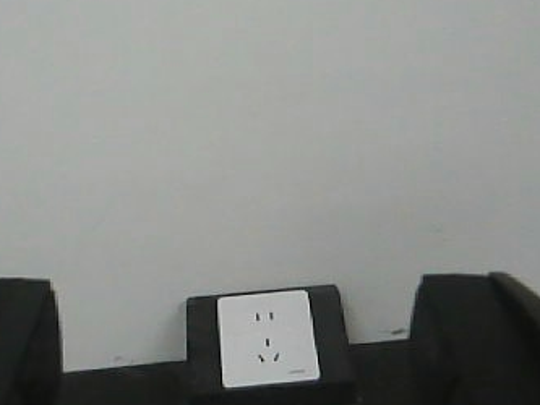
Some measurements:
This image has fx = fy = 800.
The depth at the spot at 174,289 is seven hundred seventy-five millimetres.
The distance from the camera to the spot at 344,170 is seven hundred forty-one millimetres.
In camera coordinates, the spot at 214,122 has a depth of seven hundred fourteen millimetres.
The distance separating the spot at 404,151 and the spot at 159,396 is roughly three hundred sixteen millimetres.
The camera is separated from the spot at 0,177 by seven hundred eighteen millimetres.
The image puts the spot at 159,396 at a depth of seven hundred fifty-four millimetres.
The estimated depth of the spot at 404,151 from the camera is seven hundred thirty-eight millimetres.
